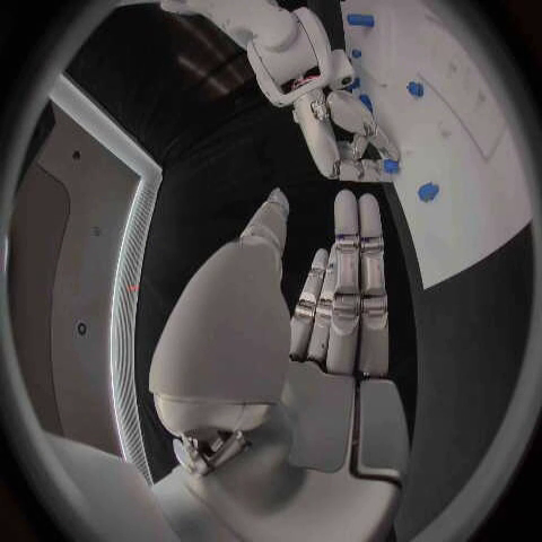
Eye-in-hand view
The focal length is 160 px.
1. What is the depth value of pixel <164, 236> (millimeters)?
1016 mm.
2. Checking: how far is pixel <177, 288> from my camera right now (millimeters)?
861 mm.
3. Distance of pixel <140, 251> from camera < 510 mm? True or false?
False.
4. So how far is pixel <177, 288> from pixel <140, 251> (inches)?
24.3 in.
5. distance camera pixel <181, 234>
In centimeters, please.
94.8 cm.
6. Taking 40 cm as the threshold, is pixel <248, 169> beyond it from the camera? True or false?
True.
